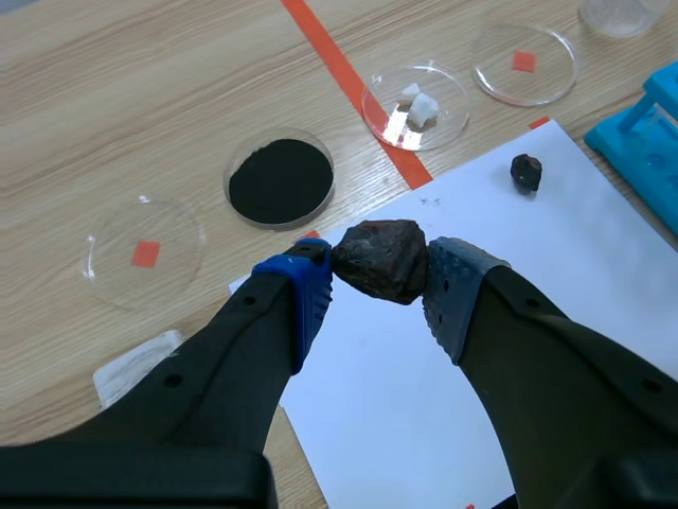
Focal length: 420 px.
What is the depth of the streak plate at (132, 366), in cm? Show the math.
True size ≈ 6.3 cm
Edges: (97, 392), (176, 331)
Size in pixels = √((176 - 97)² + (392 - 331)²) = 100 px
Depth = focal length · true size / size in pixels = 420 · 6.3 / 100 = 26.5 cm
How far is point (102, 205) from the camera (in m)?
0.339
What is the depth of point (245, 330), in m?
0.091
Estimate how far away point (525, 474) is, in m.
0.097
